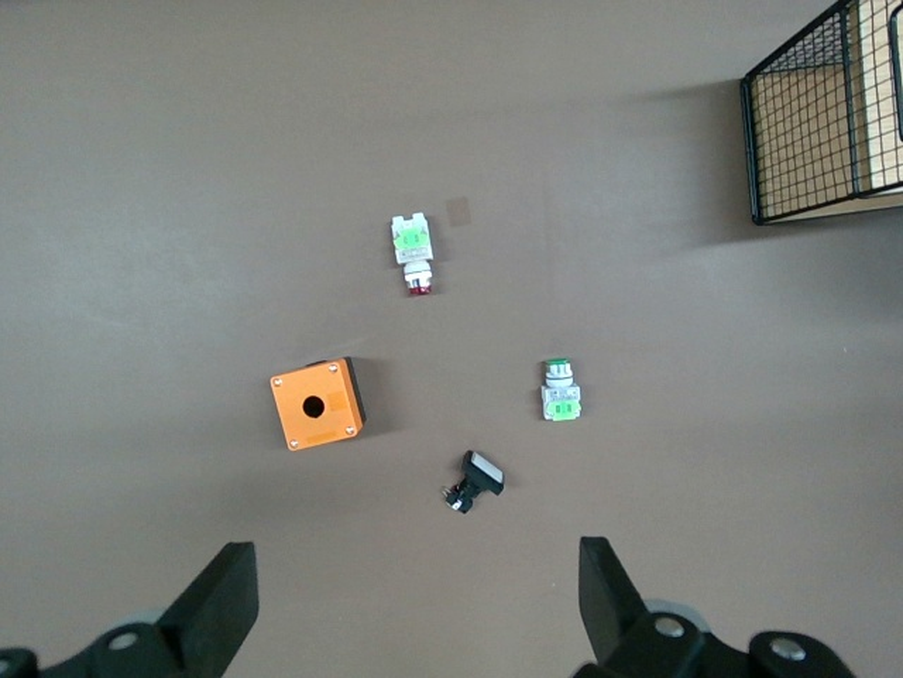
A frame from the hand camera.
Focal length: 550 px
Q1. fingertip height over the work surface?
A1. 43.9 cm

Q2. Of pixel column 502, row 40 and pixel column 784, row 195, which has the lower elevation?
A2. pixel column 502, row 40

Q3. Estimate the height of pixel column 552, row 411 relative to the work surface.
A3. 2.7 cm

